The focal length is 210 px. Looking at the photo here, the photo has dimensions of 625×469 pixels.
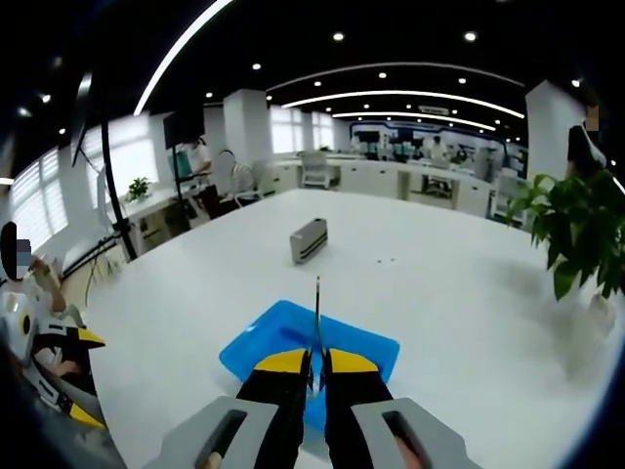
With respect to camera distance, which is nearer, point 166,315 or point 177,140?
point 166,315

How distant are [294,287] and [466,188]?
2.43 metres

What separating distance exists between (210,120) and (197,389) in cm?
522.7

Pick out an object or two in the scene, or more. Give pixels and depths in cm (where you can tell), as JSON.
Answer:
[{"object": "potted plant", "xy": [576, 235]}, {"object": "container", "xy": [265, 342], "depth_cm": 25.5}, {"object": "tweezers", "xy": [317, 313]}]

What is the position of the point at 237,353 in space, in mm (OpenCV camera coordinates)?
(-92, 122, 212)

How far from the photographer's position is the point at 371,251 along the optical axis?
1.597 feet

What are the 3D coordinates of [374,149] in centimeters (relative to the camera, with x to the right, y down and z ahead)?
(158.8, -271.0, 489.8)

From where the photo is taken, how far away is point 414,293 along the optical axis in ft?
1.12

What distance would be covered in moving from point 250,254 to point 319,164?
2.66 metres

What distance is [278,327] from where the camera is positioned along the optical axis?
0.905 ft

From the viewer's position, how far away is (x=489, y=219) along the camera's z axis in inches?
69.20

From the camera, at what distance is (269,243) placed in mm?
555

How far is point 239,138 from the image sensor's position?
3481 mm

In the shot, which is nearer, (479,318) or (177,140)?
(479,318)

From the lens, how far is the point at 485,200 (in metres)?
1.71

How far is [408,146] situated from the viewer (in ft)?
14.70

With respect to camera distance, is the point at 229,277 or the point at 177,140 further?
the point at 177,140

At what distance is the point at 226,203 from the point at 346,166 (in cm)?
161.9
